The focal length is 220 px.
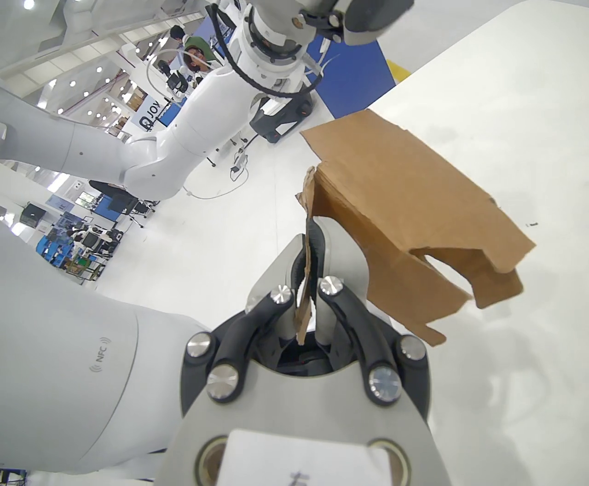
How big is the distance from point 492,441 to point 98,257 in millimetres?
5290

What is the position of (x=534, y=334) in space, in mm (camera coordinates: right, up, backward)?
(240, -105, -215)

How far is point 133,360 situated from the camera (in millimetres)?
261

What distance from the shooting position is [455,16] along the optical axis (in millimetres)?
1714

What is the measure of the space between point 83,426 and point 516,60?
844 mm

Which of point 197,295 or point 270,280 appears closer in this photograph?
point 270,280

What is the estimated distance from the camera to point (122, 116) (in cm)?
438.4

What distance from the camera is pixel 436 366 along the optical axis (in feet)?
0.83

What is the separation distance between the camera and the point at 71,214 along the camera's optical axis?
357.2 cm

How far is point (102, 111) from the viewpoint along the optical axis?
168.57 inches

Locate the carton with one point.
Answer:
[405,206]

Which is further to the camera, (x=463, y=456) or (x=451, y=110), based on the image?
(x=451, y=110)

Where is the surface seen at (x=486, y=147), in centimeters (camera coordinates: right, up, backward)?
(29.3, 13.6, -34.2)

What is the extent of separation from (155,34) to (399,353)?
694.5 centimetres

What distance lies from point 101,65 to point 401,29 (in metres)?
5.55

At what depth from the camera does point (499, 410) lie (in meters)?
0.20

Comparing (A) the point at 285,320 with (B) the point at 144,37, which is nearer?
(A) the point at 285,320

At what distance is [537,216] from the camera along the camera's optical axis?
0.26 m
